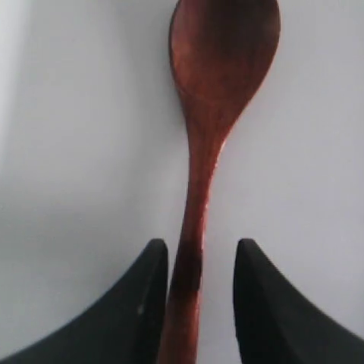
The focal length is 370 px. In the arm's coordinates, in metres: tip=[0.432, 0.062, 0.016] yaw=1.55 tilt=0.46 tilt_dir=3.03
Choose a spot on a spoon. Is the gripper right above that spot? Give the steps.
Spoon: pixel (214, 92)
Going straight down, the gripper lands at: (202, 263)
Error right in the image: about 0.003 m
Error up in the image: about 0.060 m
Image right, in the arm's axes = (cos(yaw), sin(yaw)) = (cos(1.55), sin(1.55)) = (0.021, 1.000)
Image up, in the arm's axes = (-sin(yaw), cos(yaw)) = (-1.000, 0.021)
Move = error right * image right + error up * image up = 0.003 * (0.021, 1.000) + 0.060 * (-1.000, 0.021) = (-0.060, 0.004) m
Target = tip + move = (0.432, 0.062) + (-0.060, 0.004) = (0.372, 0.066) m
Distance to move = sqrt((-0.060)^2 + 0.004^2) = 0.060 m
Lined up (within 0.02 m)? 0.060 >= 0.02, so no
